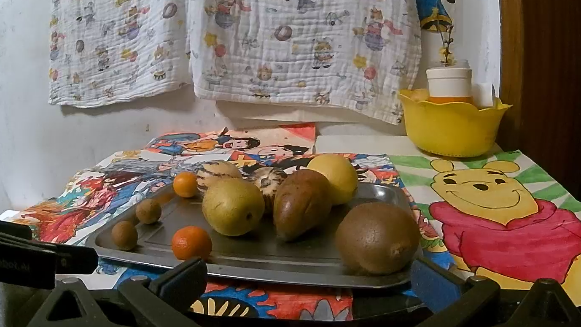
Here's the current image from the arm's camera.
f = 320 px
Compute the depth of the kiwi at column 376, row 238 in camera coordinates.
7.8 in

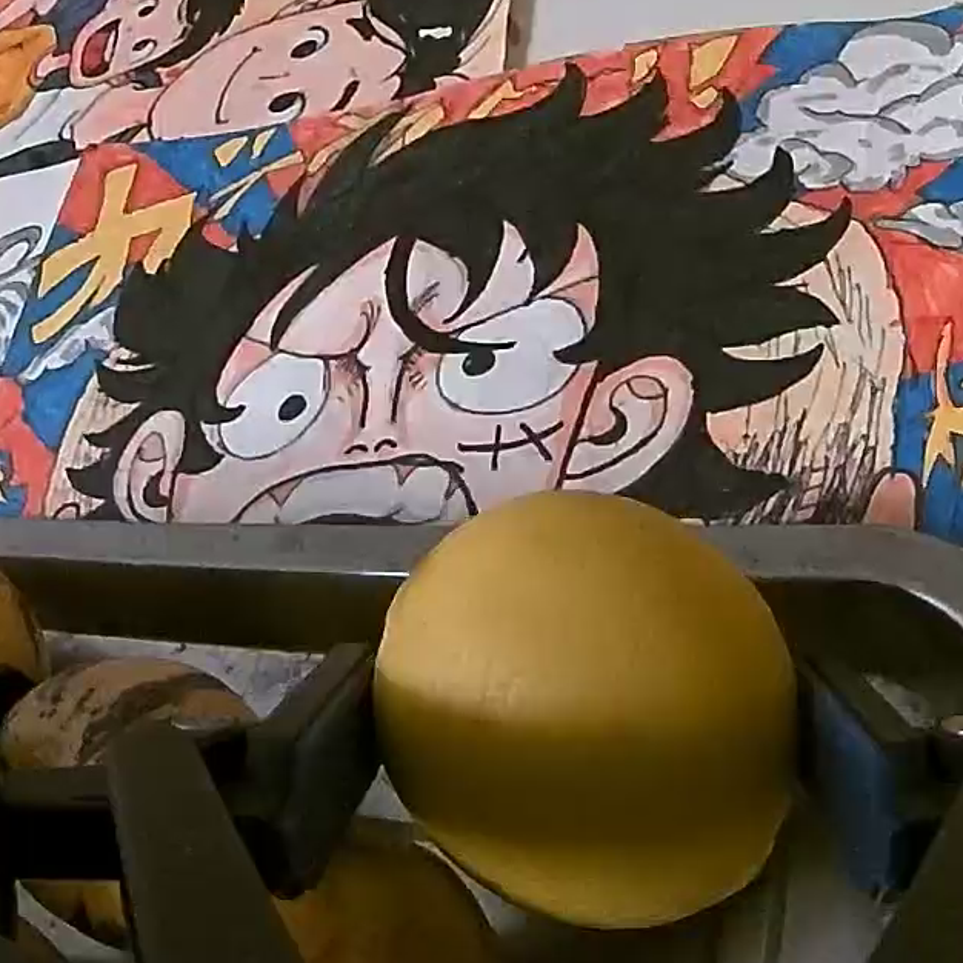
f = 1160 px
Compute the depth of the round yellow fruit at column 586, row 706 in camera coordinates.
4.7 in

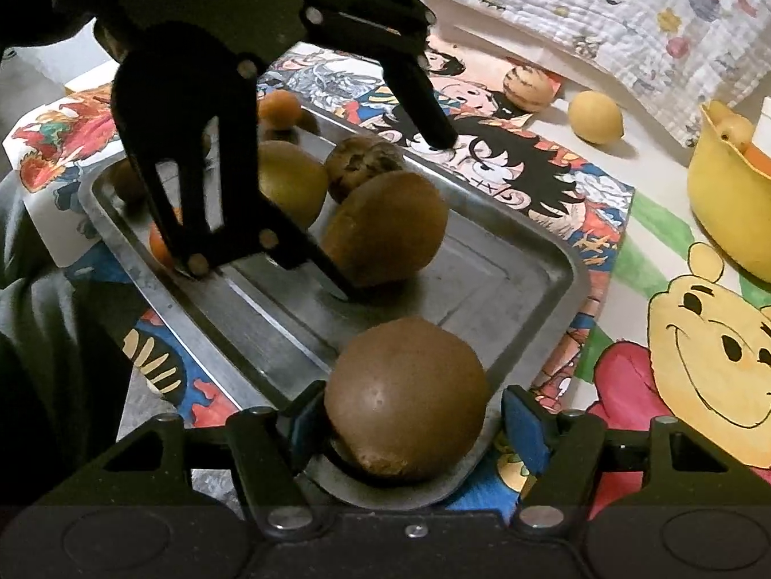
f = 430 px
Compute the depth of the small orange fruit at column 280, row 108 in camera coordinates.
12.1 in

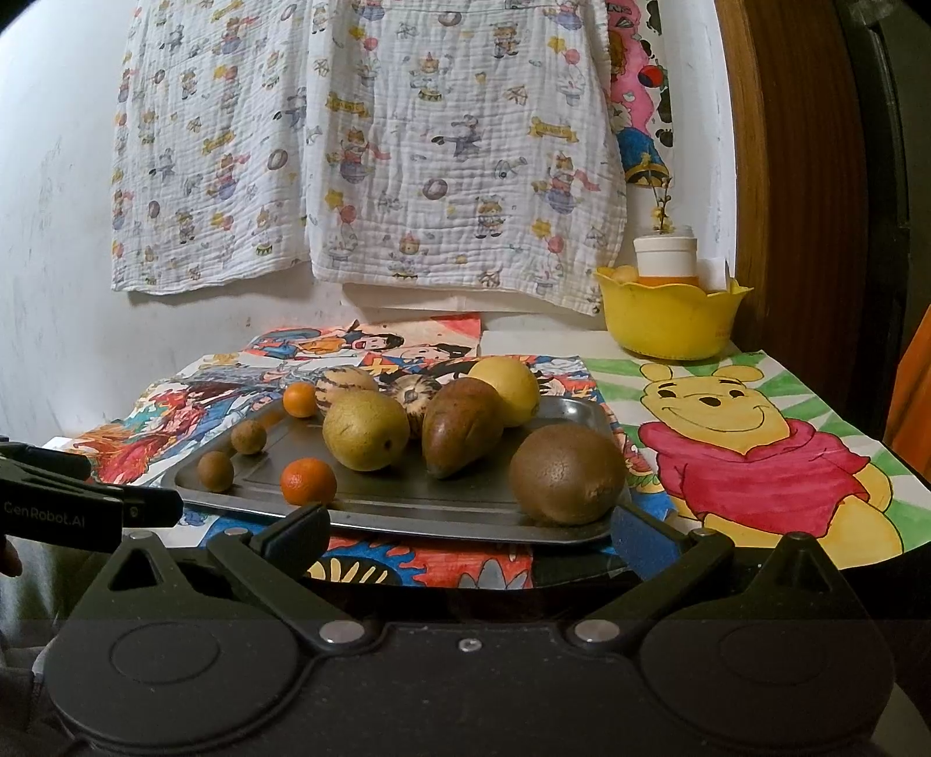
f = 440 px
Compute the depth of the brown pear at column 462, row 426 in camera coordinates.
10.7 in

